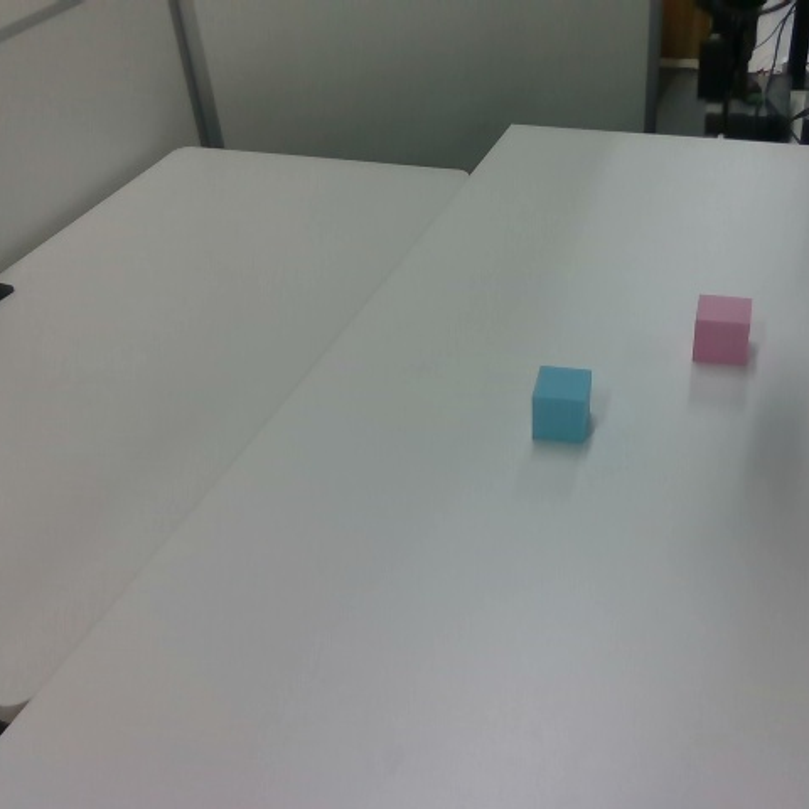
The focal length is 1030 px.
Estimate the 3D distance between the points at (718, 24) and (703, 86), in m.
0.06
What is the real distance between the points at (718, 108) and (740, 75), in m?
0.10
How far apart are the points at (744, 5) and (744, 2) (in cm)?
0.3
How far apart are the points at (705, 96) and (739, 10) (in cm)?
8.2
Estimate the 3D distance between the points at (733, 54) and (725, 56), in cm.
4.0
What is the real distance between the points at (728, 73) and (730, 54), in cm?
1.9
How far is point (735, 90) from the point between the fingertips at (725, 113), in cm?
4.4
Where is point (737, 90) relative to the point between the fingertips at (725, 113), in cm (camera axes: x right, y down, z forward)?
1.9, -3.2, 2.4
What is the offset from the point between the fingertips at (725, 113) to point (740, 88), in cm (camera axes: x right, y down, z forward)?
2.2, -3.3, 2.1
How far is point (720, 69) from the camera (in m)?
0.98
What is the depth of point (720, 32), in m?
0.99
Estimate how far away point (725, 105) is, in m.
1.02
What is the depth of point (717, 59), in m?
0.98
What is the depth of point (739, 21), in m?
1.00
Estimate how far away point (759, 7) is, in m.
0.98
